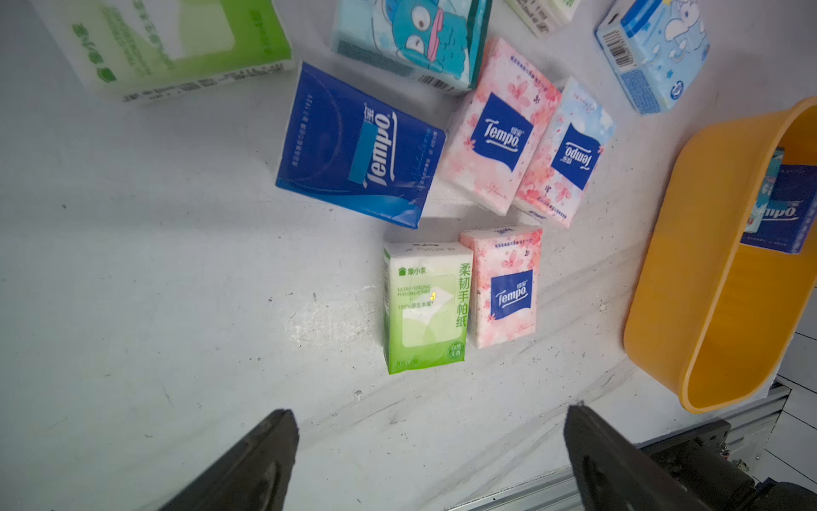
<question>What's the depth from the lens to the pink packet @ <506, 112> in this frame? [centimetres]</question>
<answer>Roughly 15.1 centimetres.</answer>
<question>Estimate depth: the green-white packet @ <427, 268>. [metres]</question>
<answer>Roughly 0.162 metres.</answer>
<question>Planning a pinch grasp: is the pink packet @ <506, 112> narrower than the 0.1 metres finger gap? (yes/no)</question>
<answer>Yes.</answer>
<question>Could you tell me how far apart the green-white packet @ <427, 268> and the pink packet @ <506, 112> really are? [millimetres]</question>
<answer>Roughly 89 millimetres.</answer>
